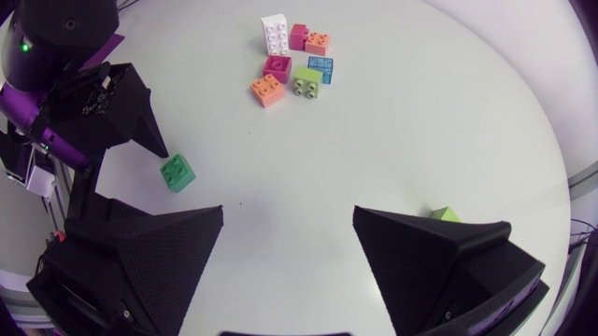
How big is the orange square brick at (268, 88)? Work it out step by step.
Real span: about 3.2 cm
Endpoints: (256, 96), (279, 83)
Apparent span = sqrt((279 - 256)^2 + (96 - 83)^2) = 26 px
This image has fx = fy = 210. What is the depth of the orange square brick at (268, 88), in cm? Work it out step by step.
Distance from the camera = focal length * real span / apparent span = 210 * 3.2 / 26 = 25.8 cm
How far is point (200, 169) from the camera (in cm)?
23.4
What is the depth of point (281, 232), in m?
0.20
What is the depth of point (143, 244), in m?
0.05
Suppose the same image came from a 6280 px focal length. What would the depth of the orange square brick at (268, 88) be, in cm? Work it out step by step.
Distance from the camera = focal length * real span / apparent span = 6280 * 3.2 / 26 = 772.9 cm
